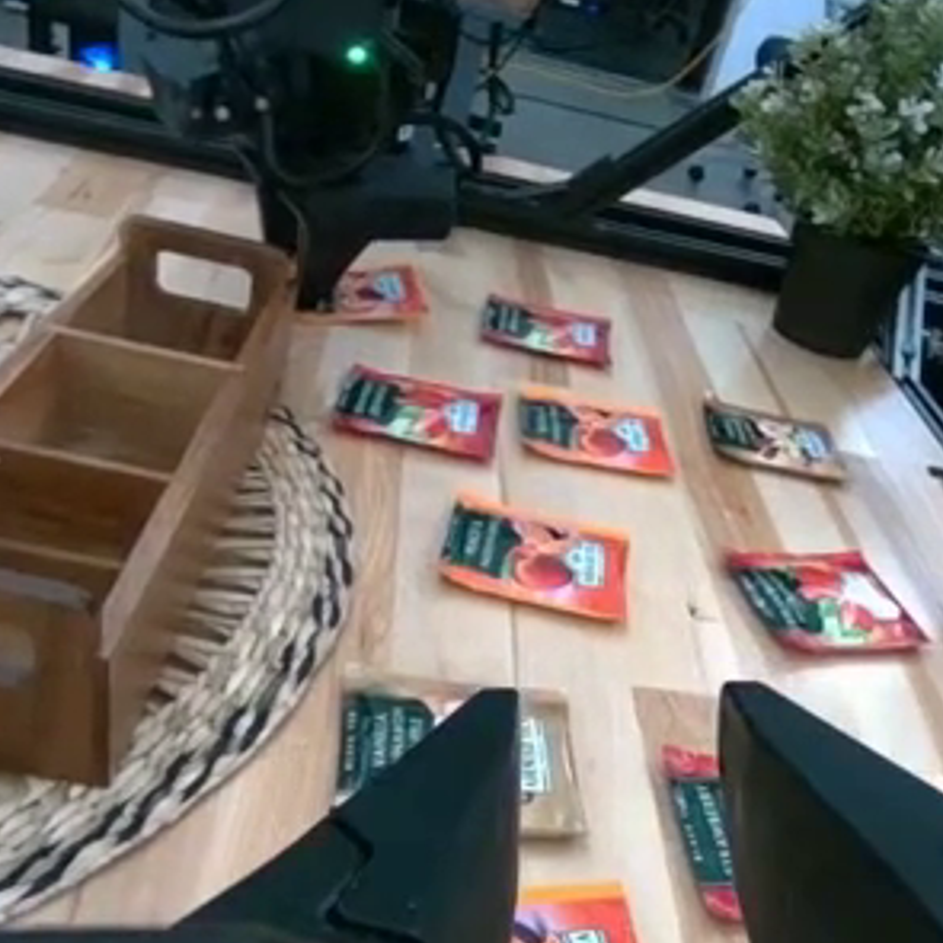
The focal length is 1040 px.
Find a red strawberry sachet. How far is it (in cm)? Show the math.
Position in the image: (439, 417)
Opposite edges: (340, 396), (497, 429)
Size in the image = √((497 - 340)² + (429 - 396)²) = 160 px
Real size ≈ 7.5 cm
Depth = focal length × real size / size in the image = 1040 × 7.5 / 160 = 48.8 cm
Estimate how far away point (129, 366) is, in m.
0.376
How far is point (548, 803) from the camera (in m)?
0.319
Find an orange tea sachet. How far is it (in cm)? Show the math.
Position in the image: (538, 561)
Opposite edges: (444, 535), (624, 580)
Size in the image = √((624 - 444)² + (580 - 535)²) = 186 px
Real size ≈ 7.5 cm
Depth = focal length × real size / size in the image = 1040 × 7.5 / 186 = 41.9 cm
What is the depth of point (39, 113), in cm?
65.9
